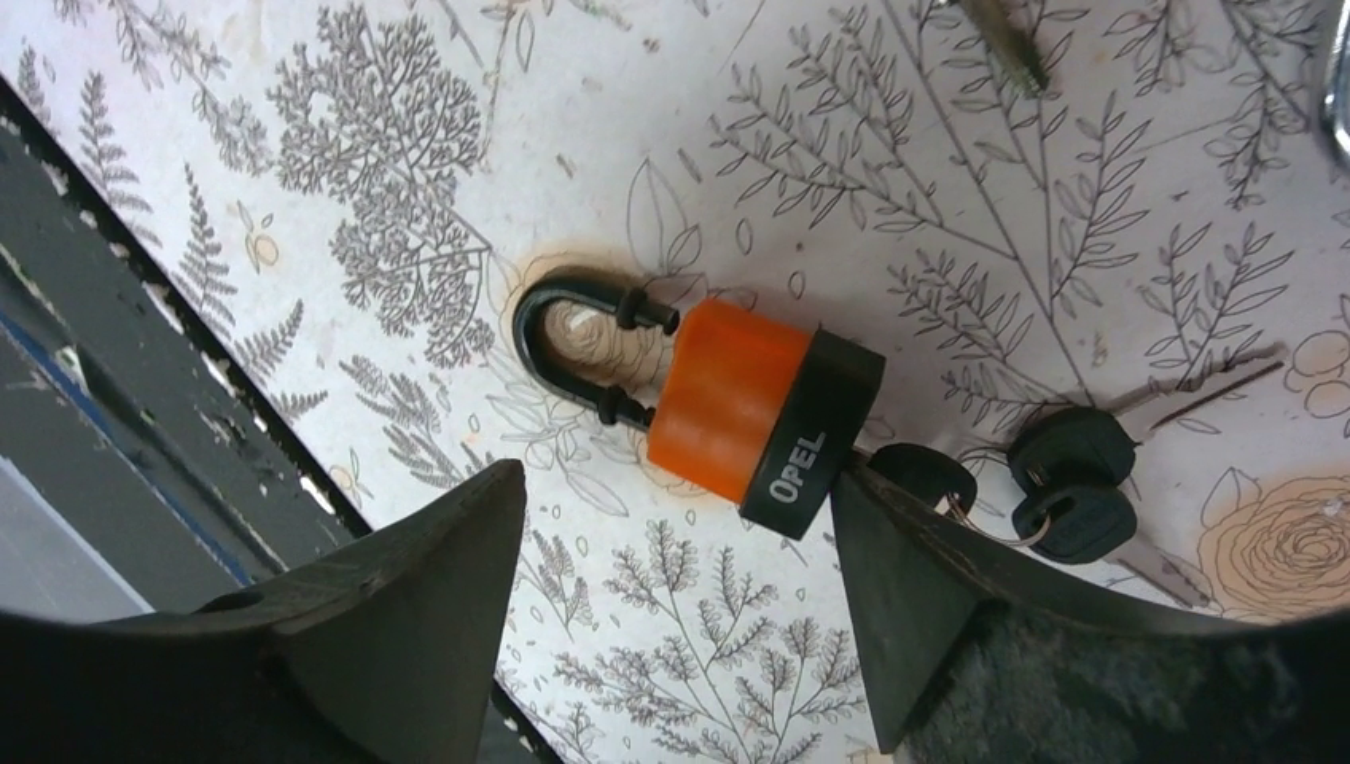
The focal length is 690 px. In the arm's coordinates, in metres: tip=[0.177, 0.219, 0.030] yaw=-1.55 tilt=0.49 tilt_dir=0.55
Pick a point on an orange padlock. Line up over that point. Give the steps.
Orange padlock: pixel (734, 397)
Where the gripper would land: (682, 465)
Error right in the image ≈ 0.011 m
Error up in the image ≈ 0.019 m
Image right, in the arm's axes = (cos(yaw), sin(yaw)) = (cos(-1.55), sin(-1.55)) = (0.021, -1.000)
Image up, in the arm's axes = (-sin(yaw), cos(yaw)) = (1.000, 0.021)
Move = error right · image right + error up · image up = 0.011 · (0.021, -1.000) + 0.019 · (1.000, 0.021) = (0.019, -0.011) m
Target = tip + move = (0.177, 0.219) + (0.019, -0.011) = (0.196, 0.208) m
Length of the move = √(0.019² + (-0.011)²) = 0.022 m
Lined up before moving (within 0.02 m)? 0.022 ≥ 0.02, so no
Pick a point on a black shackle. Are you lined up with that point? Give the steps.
Black shackle: pixel (527, 330)
Where the gripper would land: (682, 465)
Error right in the image ≈ -0.045 m
Error up in the image ≈ 0.021 m
Image right, in the arm's axes = (cos(yaw), sin(yaw)) = (cos(-1.55), sin(-1.55)) = (0.021, -1.000)
Image up, in the arm's axes = (-sin(yaw), cos(yaw)) = (1.000, 0.021)
Move = error right · image right + error up · image up = -0.045 · (0.021, -1.000) + 0.021 · (1.000, 0.021) = (0.020, 0.045) m
Target = tip + move = (0.177, 0.219) + (0.020, 0.045) = (0.197, 0.264) m
Length of the move = √(0.020² + 0.045²) = 0.049 m
Lined up (within 0.02 m)? 0.049 ≥ 0.02, so no
